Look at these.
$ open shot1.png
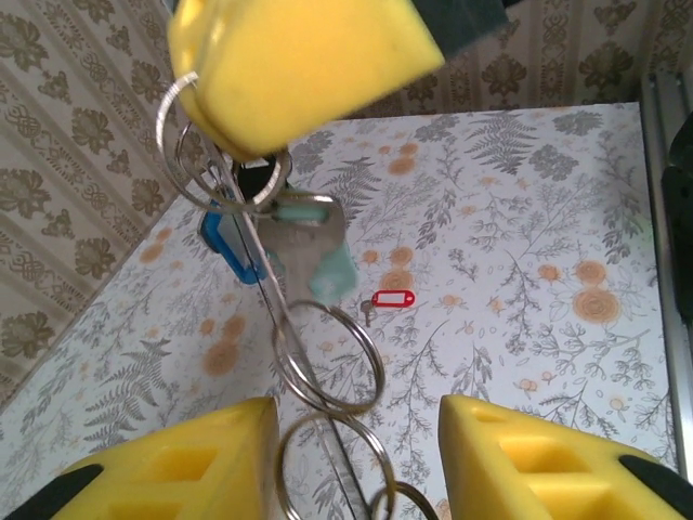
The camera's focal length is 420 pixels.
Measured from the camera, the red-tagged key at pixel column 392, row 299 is 47.0 centimeters away.
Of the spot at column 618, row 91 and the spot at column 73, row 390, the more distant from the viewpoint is the spot at column 618, row 91.
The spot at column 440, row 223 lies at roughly 52.9 centimeters from the camera.
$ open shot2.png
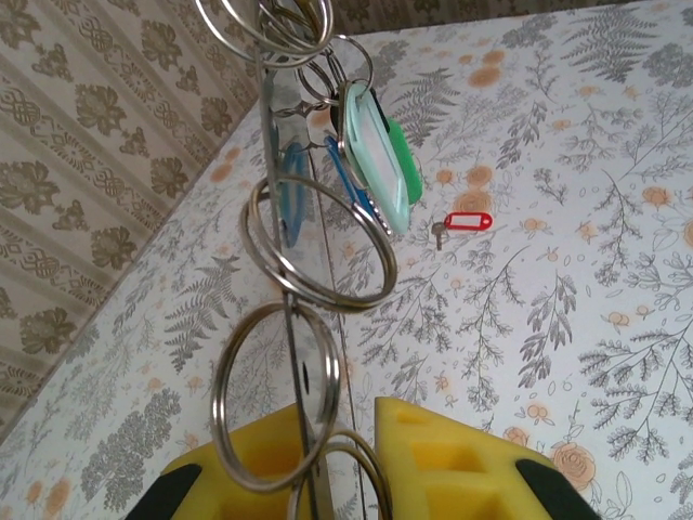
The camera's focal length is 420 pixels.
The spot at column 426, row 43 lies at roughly 65.0 centimeters from the camera.
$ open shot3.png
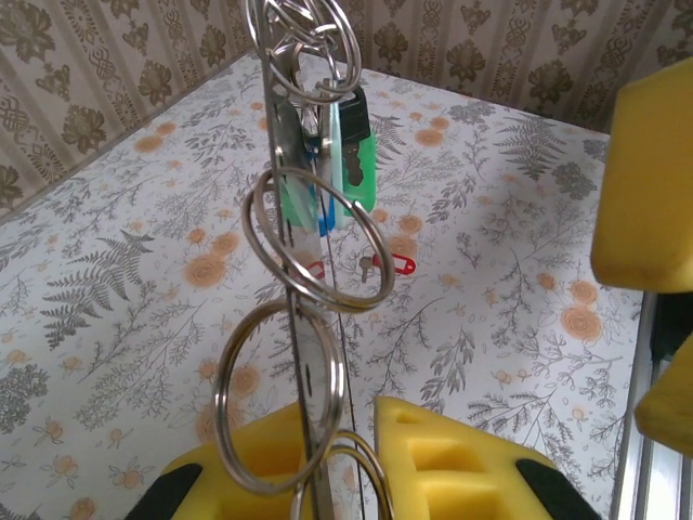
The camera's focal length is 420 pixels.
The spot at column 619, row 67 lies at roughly 60.5 centimeters from the camera.
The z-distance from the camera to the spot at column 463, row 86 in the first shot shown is 70.8 centimeters.
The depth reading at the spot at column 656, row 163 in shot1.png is 49.1 centimeters.
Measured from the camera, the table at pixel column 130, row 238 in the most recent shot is 50.1 centimeters away.
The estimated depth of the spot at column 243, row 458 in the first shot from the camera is 6.7 centimeters.
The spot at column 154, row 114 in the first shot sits 73.9 centimeters from the camera.
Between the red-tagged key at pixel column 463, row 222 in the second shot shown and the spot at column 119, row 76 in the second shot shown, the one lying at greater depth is the spot at column 119, row 76 in the second shot shown.
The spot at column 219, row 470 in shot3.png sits 6.3 centimeters from the camera.
